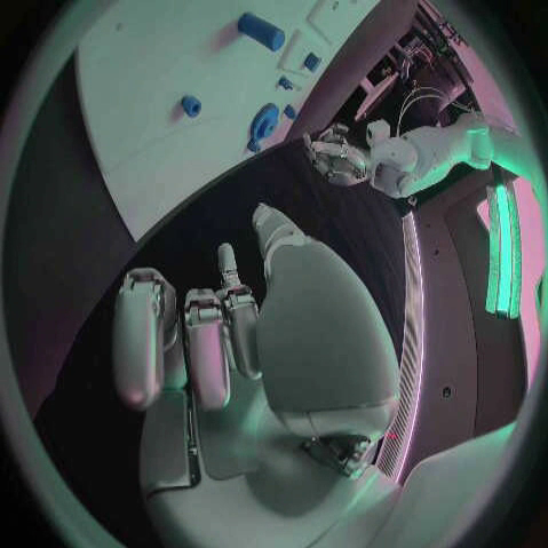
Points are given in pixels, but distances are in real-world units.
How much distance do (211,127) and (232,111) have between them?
34 mm

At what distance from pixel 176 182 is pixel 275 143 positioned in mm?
278

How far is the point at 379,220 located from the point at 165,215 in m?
1.630

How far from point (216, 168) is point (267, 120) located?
10.5cm

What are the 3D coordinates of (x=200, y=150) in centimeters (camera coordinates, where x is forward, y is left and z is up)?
(15.8, 9.2, 12.6)

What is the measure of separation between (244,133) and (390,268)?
1416mm

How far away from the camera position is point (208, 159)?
0.613ft

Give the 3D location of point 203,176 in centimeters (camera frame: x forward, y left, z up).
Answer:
(20.6, 10.9, 12.1)

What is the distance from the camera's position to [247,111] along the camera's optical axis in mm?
170

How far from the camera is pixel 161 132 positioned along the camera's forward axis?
0.292ft

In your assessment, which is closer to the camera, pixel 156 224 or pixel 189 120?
pixel 189 120

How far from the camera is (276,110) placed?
0.200m

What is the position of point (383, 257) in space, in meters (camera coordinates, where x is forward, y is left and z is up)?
(1.101, -0.921, 0.108)

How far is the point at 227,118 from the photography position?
151mm

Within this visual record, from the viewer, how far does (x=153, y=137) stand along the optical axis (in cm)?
8.6

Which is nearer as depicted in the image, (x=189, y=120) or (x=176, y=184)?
(x=189, y=120)

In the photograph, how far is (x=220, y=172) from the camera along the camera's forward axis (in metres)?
0.239

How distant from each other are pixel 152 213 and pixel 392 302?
4.670 ft

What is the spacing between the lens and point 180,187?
175 millimetres

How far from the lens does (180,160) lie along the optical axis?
140 mm
